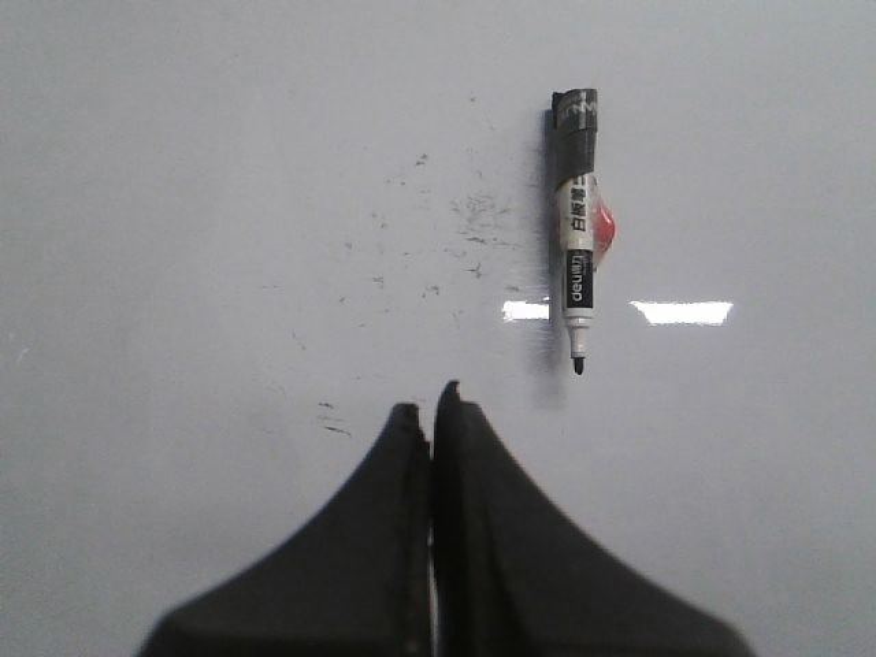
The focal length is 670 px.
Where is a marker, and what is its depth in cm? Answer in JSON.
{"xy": [582, 212], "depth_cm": 31.9}
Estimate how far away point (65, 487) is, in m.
0.34
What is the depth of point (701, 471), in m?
0.34
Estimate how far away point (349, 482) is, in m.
0.10
